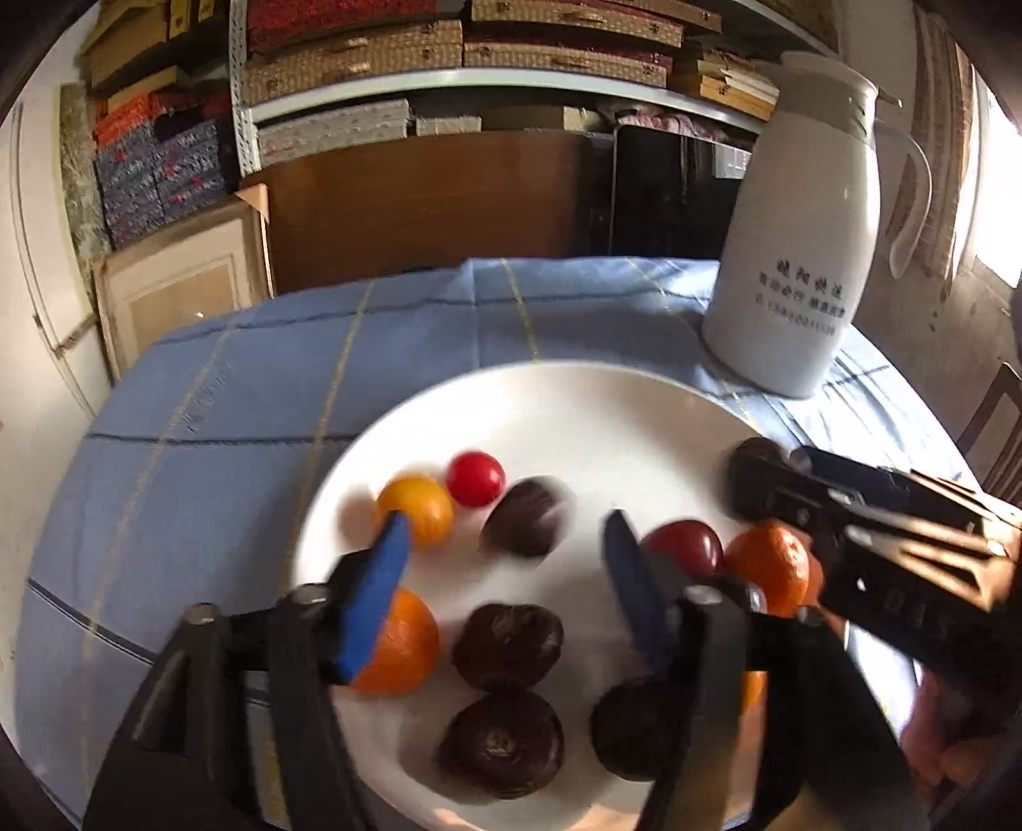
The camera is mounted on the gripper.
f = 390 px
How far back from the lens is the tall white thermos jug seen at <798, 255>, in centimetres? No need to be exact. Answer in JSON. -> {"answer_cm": 21}
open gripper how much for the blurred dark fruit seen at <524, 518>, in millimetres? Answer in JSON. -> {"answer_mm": 29}
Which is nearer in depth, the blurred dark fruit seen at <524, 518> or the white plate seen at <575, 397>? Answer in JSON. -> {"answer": "blurred dark fruit"}
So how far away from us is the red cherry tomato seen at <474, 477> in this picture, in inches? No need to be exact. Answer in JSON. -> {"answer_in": 7}
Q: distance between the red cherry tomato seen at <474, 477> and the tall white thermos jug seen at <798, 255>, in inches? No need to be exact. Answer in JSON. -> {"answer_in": 11}
